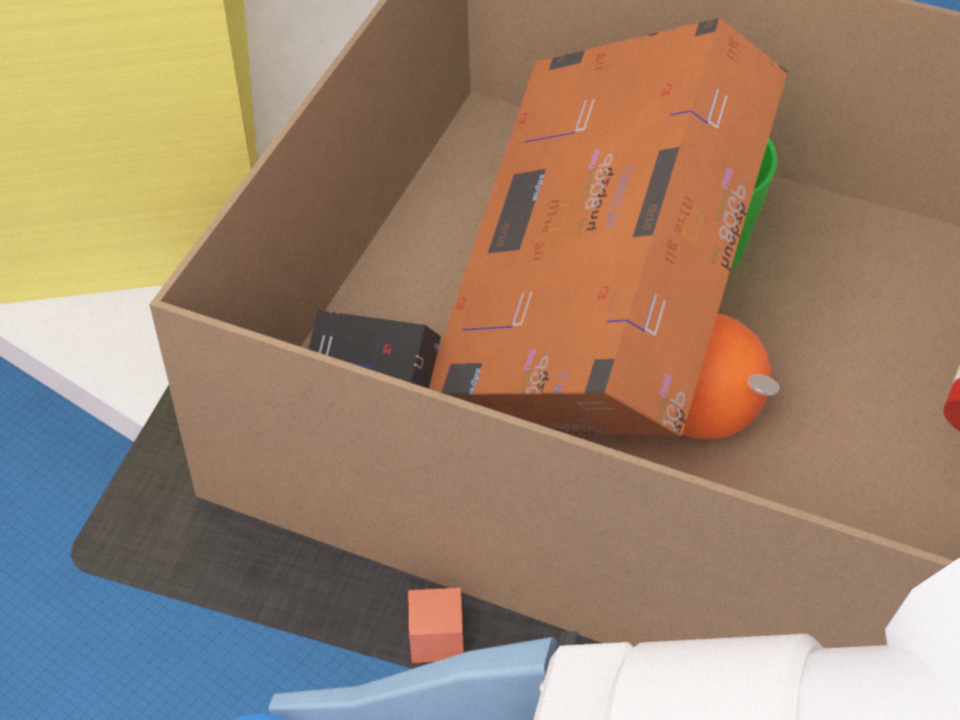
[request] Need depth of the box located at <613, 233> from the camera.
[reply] around 95.9 centimetres
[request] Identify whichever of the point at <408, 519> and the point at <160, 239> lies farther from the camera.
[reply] the point at <160, 239>
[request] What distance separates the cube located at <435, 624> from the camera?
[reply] around 94.8 centimetres
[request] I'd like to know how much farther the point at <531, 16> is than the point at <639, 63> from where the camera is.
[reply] around 19.0 centimetres
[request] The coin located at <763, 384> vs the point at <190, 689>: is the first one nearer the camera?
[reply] yes
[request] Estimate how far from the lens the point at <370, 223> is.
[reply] around 116.5 centimetres
